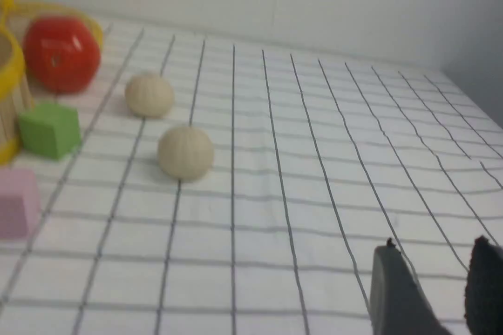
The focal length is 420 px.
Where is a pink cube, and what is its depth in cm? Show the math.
Location: (3, 202)
Edge pixels: (2, 166), (3, 239)
Size in the image = √((3 − 2)² + (239 − 166)²) = 73 px
Real size ≈ 5.3 cm
Distance = focal length × real size / size in the image = 420 × 5.3 / 73 = 30.5 cm
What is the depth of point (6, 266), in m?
0.289
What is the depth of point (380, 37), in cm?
74.0
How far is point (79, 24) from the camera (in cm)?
45.8
